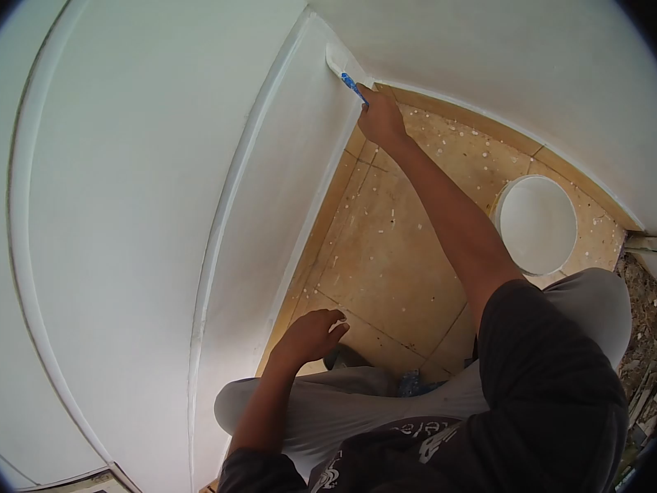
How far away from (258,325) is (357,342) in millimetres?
293

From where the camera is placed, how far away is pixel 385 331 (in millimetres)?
673

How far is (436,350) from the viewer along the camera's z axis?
2.002 feet

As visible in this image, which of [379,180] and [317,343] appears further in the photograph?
[379,180]

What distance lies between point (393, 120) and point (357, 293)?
1.579 ft

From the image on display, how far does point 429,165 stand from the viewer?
1.148 ft

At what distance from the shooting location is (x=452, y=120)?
21.62 inches

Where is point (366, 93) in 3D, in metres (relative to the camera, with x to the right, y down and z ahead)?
(0.069, -0.270, 0.384)

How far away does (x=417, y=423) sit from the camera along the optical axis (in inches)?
10.82

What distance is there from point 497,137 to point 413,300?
490mm

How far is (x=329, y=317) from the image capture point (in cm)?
41.0

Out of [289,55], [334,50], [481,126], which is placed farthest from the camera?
[481,126]

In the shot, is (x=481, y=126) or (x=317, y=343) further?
(x=481, y=126)

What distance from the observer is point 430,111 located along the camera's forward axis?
573 mm

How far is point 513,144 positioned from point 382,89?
369 mm

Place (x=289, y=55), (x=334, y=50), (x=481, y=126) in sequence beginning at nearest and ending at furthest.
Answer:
(x=289, y=55) < (x=334, y=50) < (x=481, y=126)

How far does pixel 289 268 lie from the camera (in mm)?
679

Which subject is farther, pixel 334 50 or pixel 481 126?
pixel 481 126

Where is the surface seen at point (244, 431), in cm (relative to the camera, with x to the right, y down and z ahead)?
(-13.7, 30.9, 32.0)

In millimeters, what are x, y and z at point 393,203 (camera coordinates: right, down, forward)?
(169, -111, 642)

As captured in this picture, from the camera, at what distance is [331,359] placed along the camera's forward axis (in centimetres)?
70.3

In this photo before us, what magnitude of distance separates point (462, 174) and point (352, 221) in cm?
32.8

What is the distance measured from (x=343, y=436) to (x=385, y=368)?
0.363 metres
